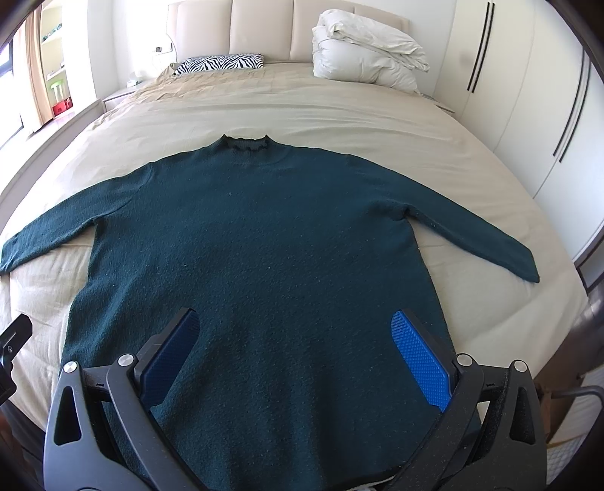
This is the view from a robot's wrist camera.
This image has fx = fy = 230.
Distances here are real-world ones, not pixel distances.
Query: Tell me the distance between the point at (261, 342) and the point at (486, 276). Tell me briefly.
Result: Just about 36.7 centimetres.
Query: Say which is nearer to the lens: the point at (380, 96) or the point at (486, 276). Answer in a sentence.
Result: The point at (486, 276) is nearer the lens.
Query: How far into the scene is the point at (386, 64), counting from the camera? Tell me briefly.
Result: About 100.4 centimetres.
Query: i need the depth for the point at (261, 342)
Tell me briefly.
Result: 21.0 centimetres.
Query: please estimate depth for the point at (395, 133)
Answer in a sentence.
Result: It's about 59.3 centimetres away.
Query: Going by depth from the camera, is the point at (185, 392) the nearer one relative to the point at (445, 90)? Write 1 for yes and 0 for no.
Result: 1
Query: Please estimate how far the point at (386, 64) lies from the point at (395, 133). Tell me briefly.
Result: Around 87.0 centimetres, point to point.
